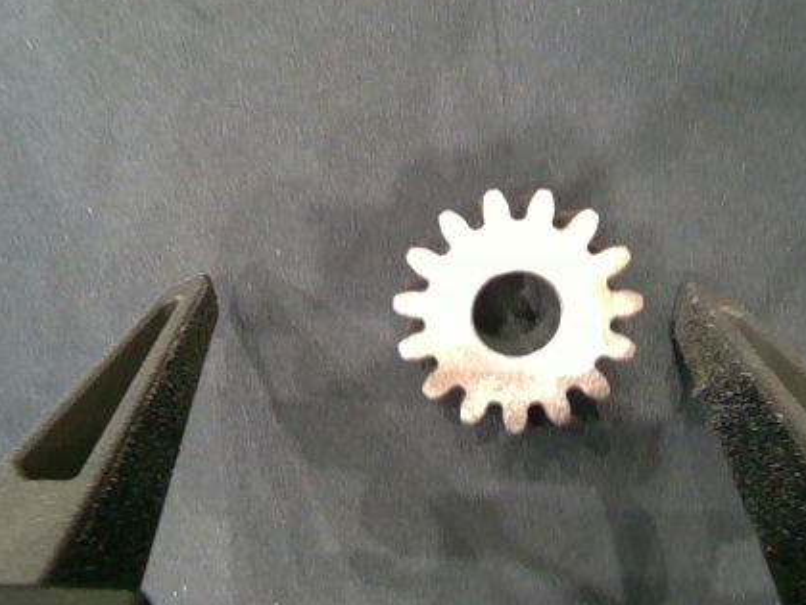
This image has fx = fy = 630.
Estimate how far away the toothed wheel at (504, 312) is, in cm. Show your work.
Real span ~ 4.4 cm
Edge pixels: (398, 312), (638, 312)
Span in pixels = 638 - 398 = 240 px
Distance from the camera = focal length * real span / span in pixels = 630 * 4.4 / 240 = 11.6 cm
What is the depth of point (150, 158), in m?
0.135
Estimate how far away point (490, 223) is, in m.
0.114
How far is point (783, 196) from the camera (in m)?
0.126
